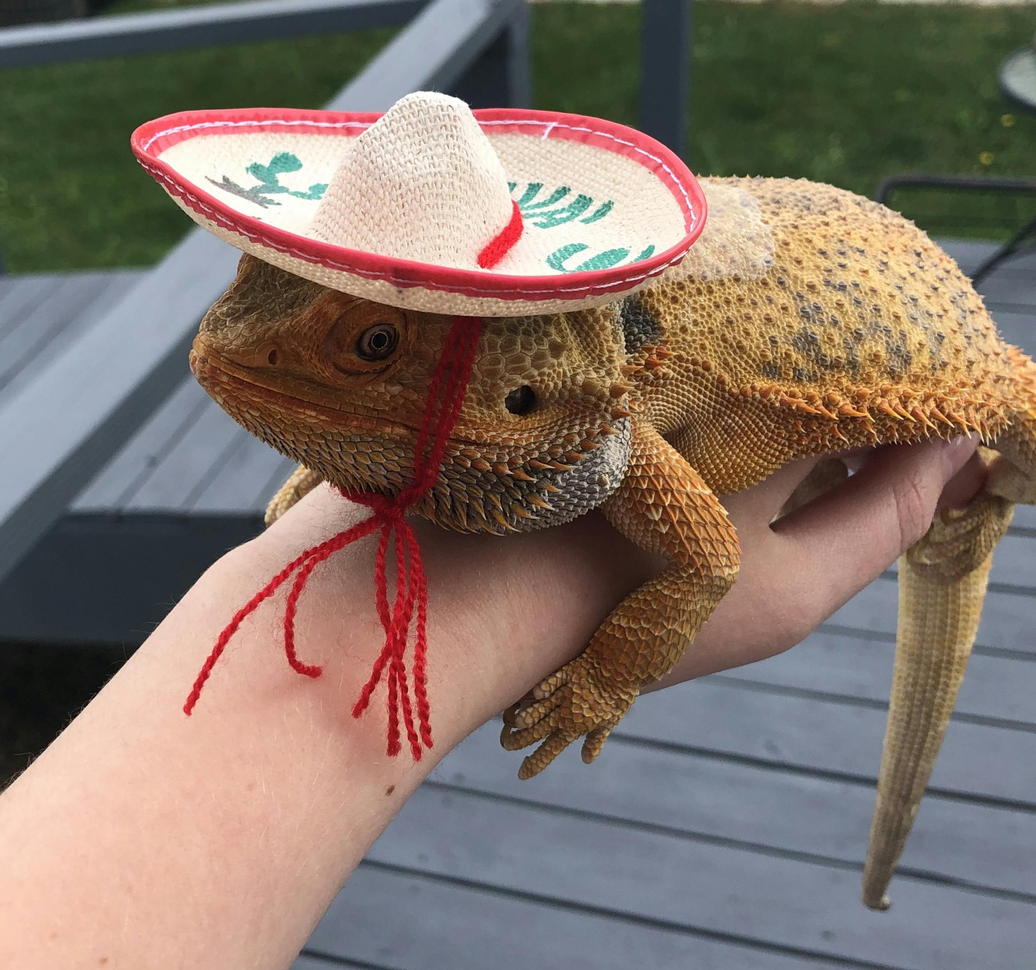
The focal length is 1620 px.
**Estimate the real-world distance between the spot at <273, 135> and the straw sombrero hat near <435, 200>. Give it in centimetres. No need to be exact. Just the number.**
5

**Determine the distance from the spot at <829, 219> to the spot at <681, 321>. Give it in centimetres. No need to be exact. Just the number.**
5

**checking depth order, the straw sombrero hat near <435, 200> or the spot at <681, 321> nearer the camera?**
straw sombrero hat near <435, 200>

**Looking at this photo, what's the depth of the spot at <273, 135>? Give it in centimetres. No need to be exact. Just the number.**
31

